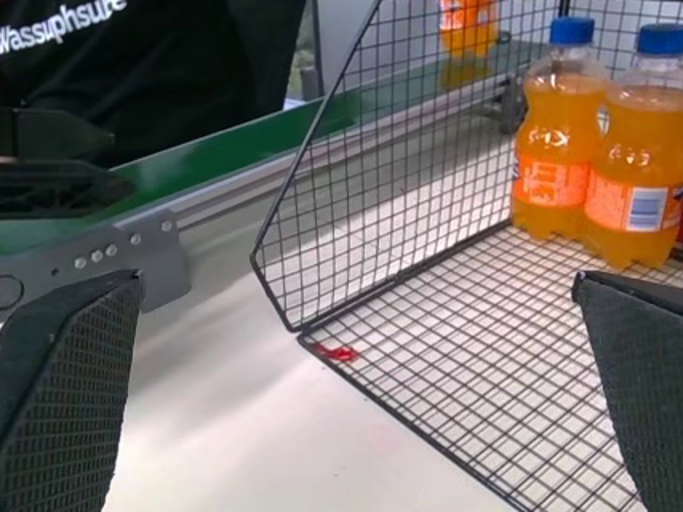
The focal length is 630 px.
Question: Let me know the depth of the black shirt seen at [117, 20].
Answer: around 78.4 cm

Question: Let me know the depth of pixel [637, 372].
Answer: around 8.7 cm

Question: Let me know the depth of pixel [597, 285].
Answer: around 9.9 cm

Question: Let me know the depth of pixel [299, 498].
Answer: around 29.7 cm

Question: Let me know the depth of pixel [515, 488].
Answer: around 29.8 cm

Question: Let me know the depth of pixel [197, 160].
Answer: around 49.5 cm

